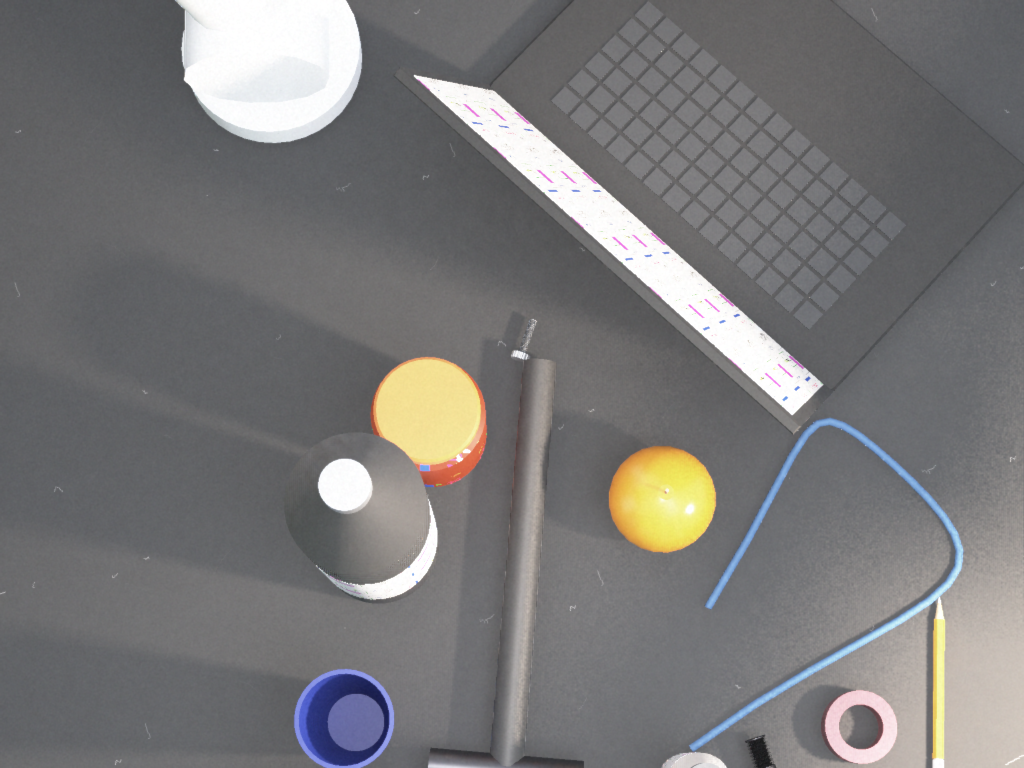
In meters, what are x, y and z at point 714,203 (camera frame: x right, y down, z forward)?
(0.153, -0.137, 1.438)

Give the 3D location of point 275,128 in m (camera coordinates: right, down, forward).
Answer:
(-0.178, -0.192, 1.428)

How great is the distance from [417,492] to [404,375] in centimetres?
16.9

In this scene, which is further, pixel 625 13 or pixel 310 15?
pixel 625 13

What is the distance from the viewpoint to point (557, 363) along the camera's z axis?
4.683 ft

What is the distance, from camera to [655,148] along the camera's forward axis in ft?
4.746

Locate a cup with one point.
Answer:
(344, 719)

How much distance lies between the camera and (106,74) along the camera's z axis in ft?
4.823

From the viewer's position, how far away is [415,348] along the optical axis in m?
1.429

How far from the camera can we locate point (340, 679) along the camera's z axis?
1.300 metres

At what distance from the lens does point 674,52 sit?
1463 mm

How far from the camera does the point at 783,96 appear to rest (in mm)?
1456

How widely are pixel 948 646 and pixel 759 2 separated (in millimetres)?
511

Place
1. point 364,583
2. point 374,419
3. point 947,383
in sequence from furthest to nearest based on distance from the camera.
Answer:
point 947,383 > point 374,419 > point 364,583

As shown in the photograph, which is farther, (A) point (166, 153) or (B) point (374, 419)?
(A) point (166, 153)

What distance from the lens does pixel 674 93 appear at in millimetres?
1455

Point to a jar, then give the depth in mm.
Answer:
[432,418], 1311 mm

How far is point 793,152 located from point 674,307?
27.4 centimetres

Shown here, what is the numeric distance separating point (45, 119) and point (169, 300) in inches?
6.89
